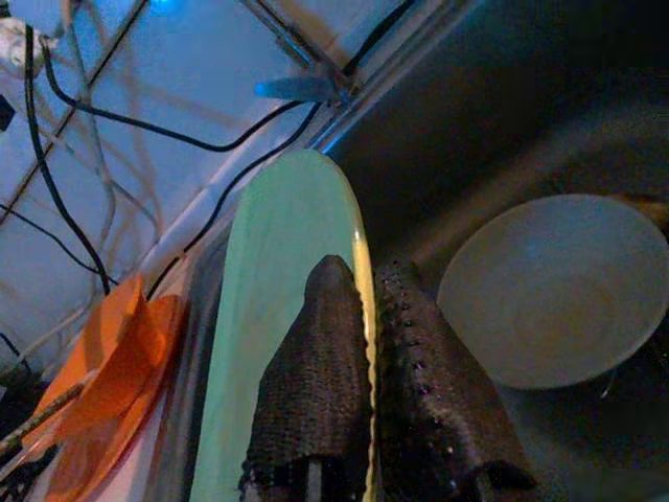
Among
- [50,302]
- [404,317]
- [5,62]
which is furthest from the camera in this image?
[50,302]

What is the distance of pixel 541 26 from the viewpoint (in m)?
0.34

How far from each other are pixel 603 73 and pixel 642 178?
0.308ft

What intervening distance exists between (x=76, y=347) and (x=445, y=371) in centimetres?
54.8

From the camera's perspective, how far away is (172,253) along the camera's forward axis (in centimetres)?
57.5

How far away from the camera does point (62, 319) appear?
0.63 metres

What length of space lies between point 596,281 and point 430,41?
246 millimetres

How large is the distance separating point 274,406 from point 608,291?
0.34 metres

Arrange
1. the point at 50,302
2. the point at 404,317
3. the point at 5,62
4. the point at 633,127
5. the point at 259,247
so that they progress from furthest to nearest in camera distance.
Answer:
1. the point at 50,302
2. the point at 5,62
3. the point at 633,127
4. the point at 259,247
5. the point at 404,317

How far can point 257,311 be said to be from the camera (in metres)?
0.20

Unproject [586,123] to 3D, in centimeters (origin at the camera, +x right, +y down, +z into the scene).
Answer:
(23.1, -11.2, 38.3)

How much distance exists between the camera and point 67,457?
1.457 ft

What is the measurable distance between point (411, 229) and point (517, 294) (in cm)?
13.7

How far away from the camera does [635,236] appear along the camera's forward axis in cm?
32.1

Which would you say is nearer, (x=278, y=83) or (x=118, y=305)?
(x=278, y=83)

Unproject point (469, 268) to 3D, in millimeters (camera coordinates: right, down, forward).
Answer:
(126, 21, 393)

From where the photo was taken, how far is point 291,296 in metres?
0.18

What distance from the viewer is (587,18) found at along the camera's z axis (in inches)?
12.47

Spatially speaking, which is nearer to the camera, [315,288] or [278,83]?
[315,288]

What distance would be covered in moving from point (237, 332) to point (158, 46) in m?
0.35

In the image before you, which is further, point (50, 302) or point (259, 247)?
point (50, 302)

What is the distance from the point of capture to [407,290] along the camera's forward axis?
7.9 centimetres

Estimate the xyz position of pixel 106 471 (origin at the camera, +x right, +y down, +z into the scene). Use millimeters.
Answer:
(-203, 200, 372)
